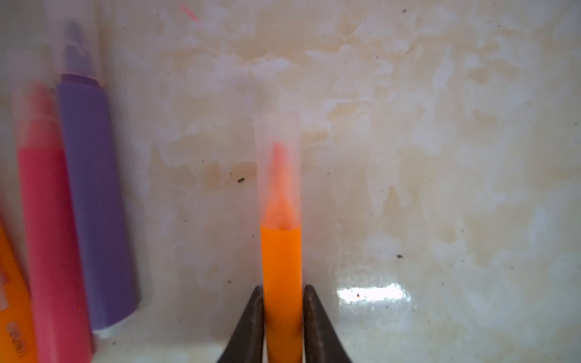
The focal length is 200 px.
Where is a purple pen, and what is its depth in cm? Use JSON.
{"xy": [83, 105], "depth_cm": 8.2}
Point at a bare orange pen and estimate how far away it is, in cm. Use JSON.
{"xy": [279, 277], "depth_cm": 7.4}
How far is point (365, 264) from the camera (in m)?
0.10
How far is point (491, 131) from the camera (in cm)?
9.5
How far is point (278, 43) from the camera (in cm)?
9.1
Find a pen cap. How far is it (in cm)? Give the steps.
Position in the image: (71, 19)
Opposite edges: (50, 45), (97, 39)
Size in pixels = sqrt((97 - 50)^2 + (45 - 39)^2) = 47 px
Actual size: about 1.9 cm
Depth = focal length * actual size / size in pixels = 200 * 1.9 / 47 = 8.1 cm
